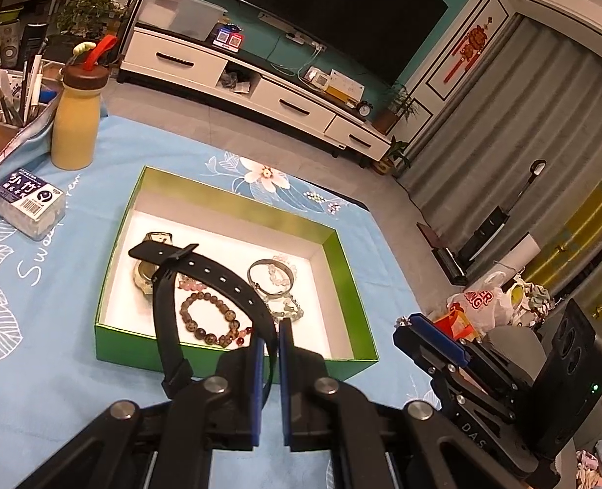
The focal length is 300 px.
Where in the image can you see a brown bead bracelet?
(211, 316)

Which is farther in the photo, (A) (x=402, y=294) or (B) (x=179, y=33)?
(B) (x=179, y=33)

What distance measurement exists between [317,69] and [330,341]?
6.927 ft

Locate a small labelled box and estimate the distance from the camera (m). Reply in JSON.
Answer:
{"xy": [28, 204], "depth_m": 0.217}

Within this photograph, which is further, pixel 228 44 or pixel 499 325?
pixel 228 44

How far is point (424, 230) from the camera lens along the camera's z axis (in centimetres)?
235.1

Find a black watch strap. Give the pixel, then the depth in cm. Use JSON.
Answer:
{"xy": [211, 272], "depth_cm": 10.7}

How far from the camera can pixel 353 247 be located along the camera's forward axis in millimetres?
586

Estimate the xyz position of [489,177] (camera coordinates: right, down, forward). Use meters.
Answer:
(1.572, -0.554, 2.102)

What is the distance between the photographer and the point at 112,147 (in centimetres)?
39.1

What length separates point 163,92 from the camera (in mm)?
1557

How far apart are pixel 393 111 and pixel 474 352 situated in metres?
2.524

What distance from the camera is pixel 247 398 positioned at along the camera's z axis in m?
0.077

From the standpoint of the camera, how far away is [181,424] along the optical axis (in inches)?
2.25

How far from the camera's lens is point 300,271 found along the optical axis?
0.445m

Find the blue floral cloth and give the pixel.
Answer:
(25, 380)

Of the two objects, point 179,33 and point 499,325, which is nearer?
point 499,325

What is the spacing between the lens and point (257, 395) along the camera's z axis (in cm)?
7.8

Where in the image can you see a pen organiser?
(11, 96)

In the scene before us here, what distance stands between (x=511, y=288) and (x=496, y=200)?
128.7 cm

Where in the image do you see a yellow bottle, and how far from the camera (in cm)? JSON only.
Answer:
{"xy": [77, 120], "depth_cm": 27.8}

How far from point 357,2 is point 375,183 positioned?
1.492 meters

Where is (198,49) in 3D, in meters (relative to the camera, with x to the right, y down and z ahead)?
(-0.550, -1.118, 1.377)
